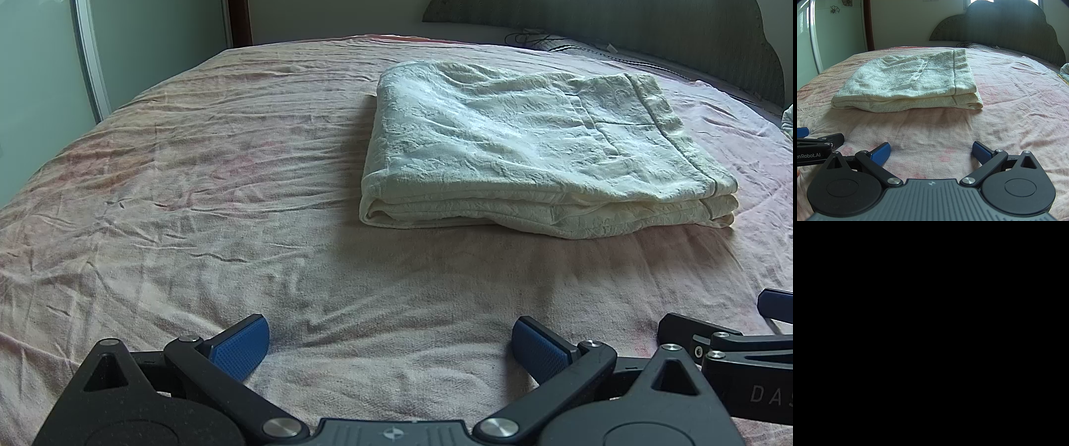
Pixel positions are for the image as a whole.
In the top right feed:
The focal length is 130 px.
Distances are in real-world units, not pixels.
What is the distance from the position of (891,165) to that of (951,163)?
6.8 cm

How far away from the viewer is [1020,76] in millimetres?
347

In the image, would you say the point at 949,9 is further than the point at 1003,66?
Yes

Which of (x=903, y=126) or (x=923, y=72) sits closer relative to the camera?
(x=903, y=126)

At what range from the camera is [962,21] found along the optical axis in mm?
1115

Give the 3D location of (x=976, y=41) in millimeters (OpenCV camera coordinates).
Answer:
(536, -868, 1230)

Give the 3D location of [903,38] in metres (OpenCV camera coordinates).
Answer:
(-0.344, -0.971, 1.354)

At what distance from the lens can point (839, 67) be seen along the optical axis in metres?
0.505

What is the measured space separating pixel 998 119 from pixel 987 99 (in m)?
0.060

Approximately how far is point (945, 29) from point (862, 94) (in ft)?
4.706

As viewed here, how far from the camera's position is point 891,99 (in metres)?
0.186

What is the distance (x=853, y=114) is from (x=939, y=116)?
15.2cm

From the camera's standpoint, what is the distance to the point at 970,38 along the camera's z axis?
1.220m

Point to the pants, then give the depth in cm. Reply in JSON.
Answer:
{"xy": [909, 83], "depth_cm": 21.0}

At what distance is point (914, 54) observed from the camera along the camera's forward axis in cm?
56.8

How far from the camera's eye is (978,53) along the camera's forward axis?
58.8cm

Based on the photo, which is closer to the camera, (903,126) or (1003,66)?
(903,126)

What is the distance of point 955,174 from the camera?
120 mm
